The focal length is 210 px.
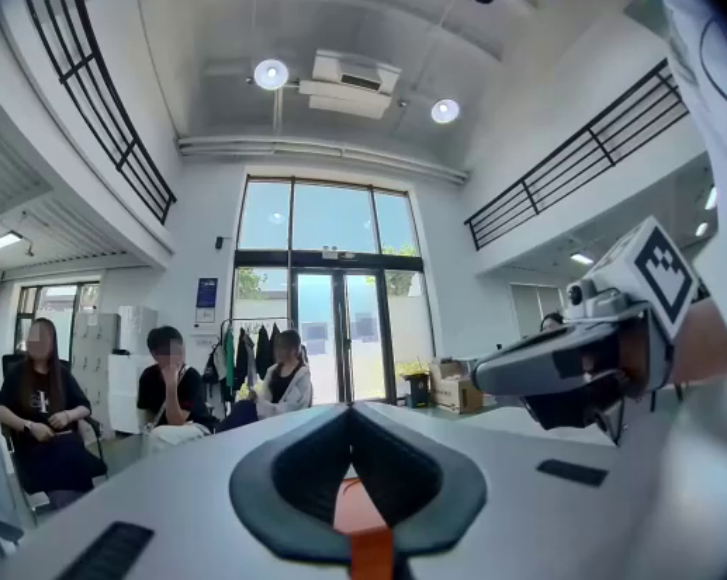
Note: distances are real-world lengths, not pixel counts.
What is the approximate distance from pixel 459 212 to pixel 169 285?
475.9 cm

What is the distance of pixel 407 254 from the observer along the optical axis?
342.2 centimetres

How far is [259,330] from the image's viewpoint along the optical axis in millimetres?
2194

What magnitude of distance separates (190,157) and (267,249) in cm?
211.5

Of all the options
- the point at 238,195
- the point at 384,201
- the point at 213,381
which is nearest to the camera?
the point at 213,381

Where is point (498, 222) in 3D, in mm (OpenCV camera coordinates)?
(2253, -1145, 3188)

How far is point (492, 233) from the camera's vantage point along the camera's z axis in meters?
3.310

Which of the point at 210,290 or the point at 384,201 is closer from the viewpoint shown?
the point at 210,290

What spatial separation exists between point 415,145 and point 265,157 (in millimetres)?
2859

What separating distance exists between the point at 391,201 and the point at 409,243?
0.873 m

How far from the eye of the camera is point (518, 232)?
280.2cm

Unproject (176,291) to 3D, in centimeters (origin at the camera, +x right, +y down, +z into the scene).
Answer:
(-224.1, -1.8, 201.0)

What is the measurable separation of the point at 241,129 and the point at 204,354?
3.511m

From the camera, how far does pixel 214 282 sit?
7.227 ft

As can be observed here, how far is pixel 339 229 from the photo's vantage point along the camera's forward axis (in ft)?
10.417

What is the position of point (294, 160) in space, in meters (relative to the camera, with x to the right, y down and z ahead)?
(-1.068, -2.095, 3.025)

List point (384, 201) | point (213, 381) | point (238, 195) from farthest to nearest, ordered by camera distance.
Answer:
1. point (384, 201)
2. point (238, 195)
3. point (213, 381)

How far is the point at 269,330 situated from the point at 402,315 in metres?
1.855

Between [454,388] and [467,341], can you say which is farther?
[467,341]

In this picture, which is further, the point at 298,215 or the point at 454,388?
the point at 298,215

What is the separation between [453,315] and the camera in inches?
122.86

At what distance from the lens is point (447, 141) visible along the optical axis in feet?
12.165

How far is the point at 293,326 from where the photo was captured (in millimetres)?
2505
